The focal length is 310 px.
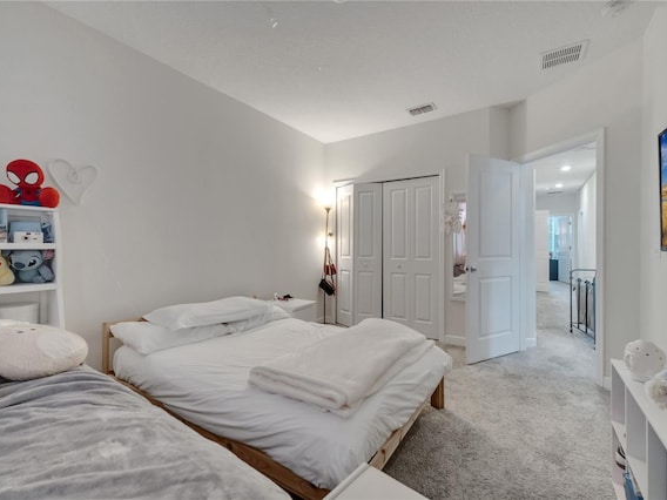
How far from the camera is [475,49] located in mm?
2515

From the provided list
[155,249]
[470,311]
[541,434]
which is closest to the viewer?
[541,434]

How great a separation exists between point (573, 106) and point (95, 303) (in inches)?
172

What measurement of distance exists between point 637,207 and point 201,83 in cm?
389

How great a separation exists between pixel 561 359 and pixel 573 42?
297 cm

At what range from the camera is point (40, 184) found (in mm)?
1860

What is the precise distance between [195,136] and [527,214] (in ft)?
12.2

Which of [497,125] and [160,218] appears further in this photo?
[497,125]

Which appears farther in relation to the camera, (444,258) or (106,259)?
(444,258)

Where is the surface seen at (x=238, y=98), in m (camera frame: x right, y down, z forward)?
(-0.99, -1.59, 3.27)

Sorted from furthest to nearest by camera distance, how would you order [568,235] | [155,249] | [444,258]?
[568,235] → [444,258] → [155,249]

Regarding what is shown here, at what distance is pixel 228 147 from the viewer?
322 cm

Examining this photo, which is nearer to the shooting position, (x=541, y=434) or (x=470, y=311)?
(x=541, y=434)

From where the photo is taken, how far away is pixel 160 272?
264cm

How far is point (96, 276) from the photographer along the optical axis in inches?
88.3

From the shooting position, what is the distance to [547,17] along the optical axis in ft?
7.09

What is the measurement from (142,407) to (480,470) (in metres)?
1.72

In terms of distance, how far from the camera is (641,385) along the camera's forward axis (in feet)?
4.36

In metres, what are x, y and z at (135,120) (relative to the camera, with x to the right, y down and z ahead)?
(-1.57, -1.03, 2.46)

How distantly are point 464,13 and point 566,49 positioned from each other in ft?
3.59

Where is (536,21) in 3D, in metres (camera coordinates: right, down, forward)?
(1.41, -1.59, 2.20)

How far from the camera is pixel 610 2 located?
205cm

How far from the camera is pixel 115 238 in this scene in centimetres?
235
